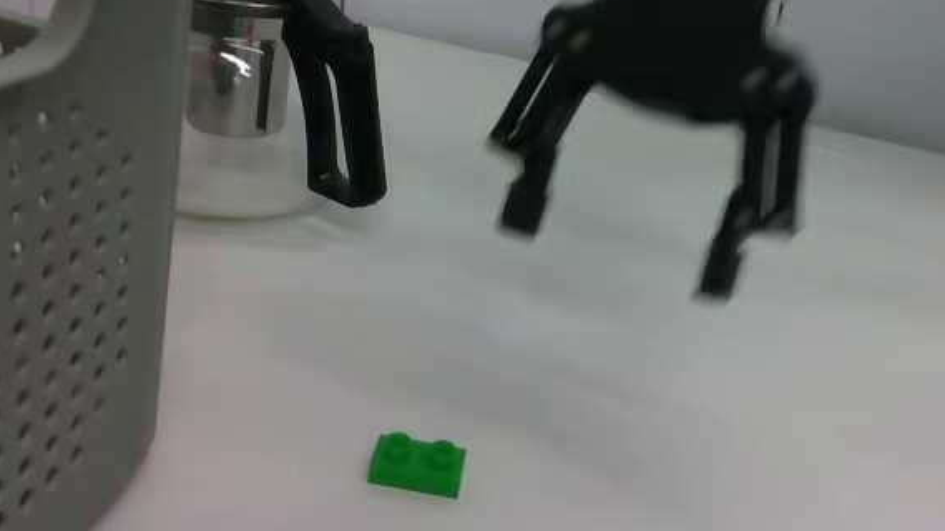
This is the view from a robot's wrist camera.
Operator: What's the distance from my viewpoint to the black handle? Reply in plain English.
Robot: About 479 millimeters.
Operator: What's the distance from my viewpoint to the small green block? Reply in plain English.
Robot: About 347 millimeters.
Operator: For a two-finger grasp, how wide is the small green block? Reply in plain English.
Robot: 16 millimeters
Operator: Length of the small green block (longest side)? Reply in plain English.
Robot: It's about 31 millimeters long.
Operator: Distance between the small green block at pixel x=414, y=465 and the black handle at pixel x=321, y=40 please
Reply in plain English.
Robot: Around 214 millimeters.
